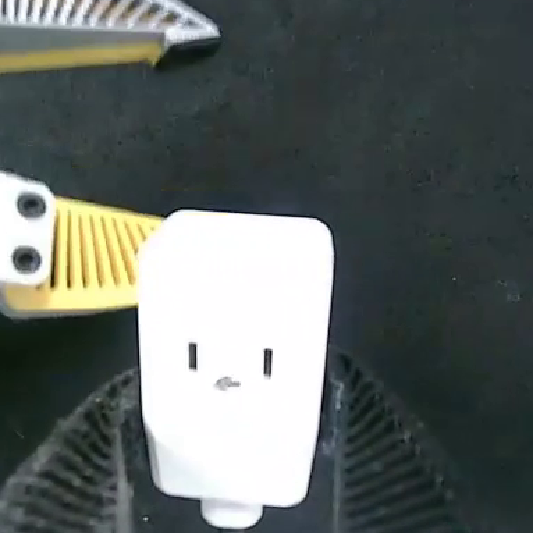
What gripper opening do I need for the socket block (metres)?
0.033 metres.
